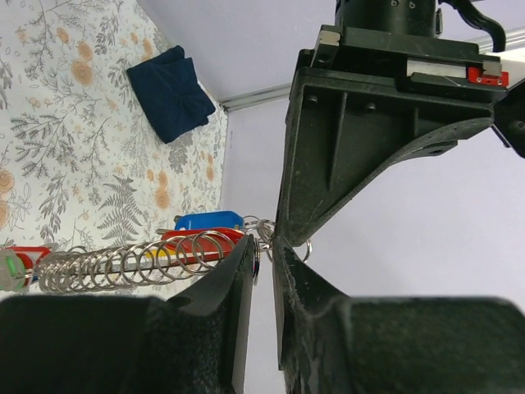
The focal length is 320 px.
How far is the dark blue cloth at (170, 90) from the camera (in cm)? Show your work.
Real span ≈ 16.3 cm
Edge pixels: (155, 58), (189, 130)
Apparent span = √((189 - 155)² + (130 - 58)²) = 80 px
Depth = focal length · real span / apparent span = 320 · 16.3 / 80 = 65.2 cm
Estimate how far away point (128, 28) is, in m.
0.621
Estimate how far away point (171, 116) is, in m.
0.670
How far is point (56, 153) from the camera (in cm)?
45.3
